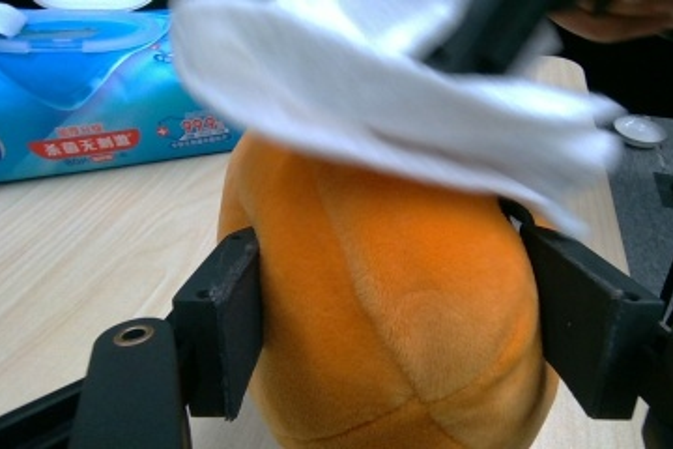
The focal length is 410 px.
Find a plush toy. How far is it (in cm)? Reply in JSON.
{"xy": [400, 365], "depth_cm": 7.1}
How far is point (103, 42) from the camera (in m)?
0.242
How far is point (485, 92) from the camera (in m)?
0.067
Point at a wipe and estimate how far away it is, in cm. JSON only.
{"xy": [307, 70], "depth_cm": 6.0}
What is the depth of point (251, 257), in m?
0.082
